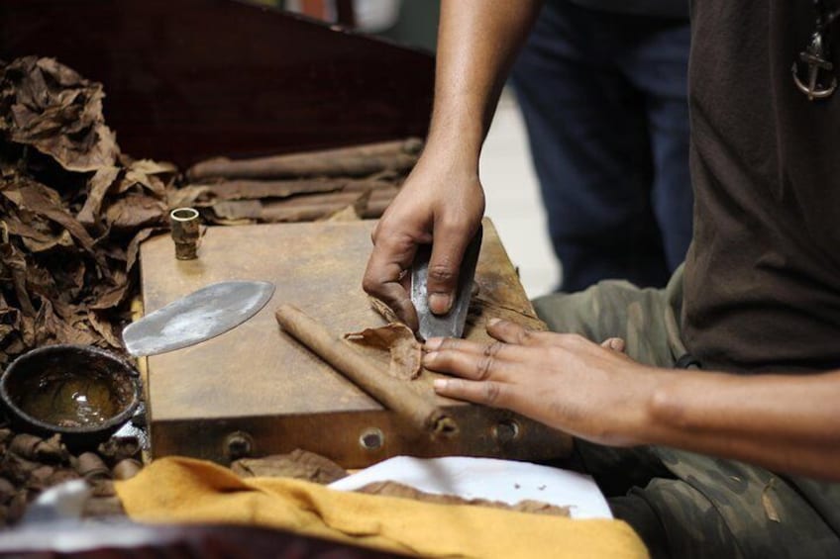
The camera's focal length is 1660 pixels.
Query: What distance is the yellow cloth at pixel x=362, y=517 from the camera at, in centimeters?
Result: Maybe 108.6 centimeters.
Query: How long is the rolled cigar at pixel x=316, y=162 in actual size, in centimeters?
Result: I'd put the rolled cigar at pixel x=316, y=162 at 23.3 centimeters.
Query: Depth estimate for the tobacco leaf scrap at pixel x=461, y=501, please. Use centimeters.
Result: Close to 111.8 centimeters.
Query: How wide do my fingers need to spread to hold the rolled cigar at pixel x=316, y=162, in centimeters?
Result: I'd say 2.4 centimeters.
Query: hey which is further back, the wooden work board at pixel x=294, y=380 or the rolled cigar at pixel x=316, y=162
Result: My answer is the rolled cigar.
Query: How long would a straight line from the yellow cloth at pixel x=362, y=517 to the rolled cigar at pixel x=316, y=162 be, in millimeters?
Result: approx 640 millimeters
